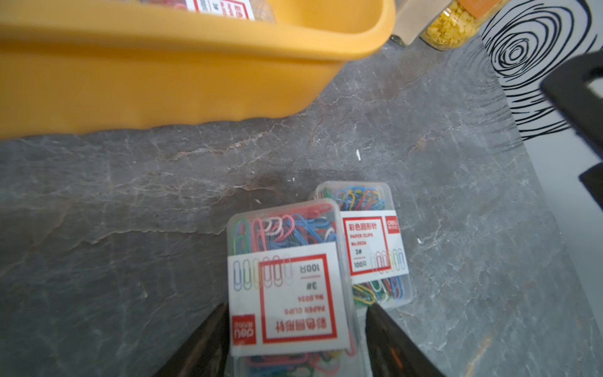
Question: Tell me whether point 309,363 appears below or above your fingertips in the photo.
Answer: Below

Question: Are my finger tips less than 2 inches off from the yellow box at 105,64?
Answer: No

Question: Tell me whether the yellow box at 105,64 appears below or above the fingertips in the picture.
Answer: Above

